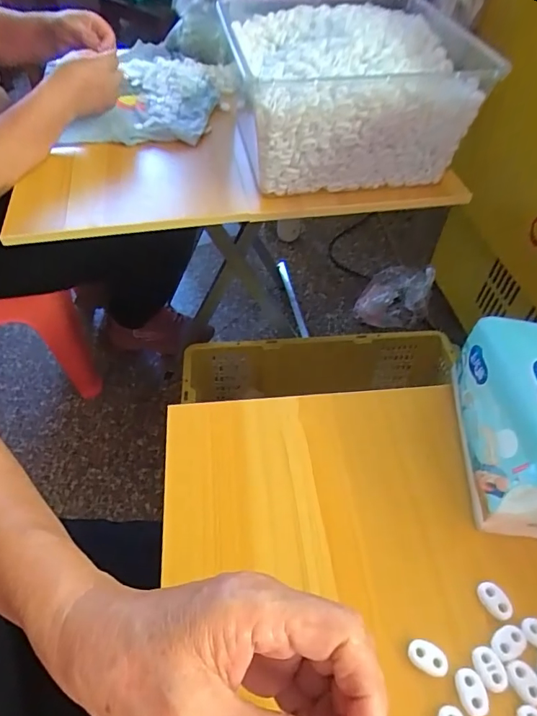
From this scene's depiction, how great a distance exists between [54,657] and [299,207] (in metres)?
0.521

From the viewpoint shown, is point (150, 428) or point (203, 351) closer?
point (203, 351)

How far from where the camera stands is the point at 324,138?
20.66 inches

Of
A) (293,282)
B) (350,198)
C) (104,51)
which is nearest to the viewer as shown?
(350,198)

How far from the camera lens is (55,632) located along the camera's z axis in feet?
0.623

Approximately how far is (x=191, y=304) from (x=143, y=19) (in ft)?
3.476

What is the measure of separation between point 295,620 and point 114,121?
743mm

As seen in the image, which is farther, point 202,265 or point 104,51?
point 202,265

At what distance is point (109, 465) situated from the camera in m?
0.927

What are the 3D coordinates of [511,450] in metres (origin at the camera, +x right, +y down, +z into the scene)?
(0.160, 0.061, 0.304)

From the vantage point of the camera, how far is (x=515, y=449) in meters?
0.301

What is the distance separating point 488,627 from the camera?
28.1 centimetres

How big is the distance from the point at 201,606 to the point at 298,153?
0.497 meters

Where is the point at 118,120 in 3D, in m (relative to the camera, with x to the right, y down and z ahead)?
(-0.232, -0.367, 0.704)

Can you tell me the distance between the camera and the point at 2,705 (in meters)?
0.315

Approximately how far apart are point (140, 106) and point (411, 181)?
1.474 ft

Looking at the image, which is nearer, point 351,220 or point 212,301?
point 212,301

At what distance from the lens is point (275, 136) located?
0.517 meters

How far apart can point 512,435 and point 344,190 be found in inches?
15.41

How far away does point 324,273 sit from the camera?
4.094 feet

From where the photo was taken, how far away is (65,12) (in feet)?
2.271

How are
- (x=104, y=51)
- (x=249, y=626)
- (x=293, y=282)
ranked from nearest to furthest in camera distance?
1. (x=249, y=626)
2. (x=104, y=51)
3. (x=293, y=282)

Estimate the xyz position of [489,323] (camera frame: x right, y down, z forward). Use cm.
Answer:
(16.7, -2.6, 34.8)
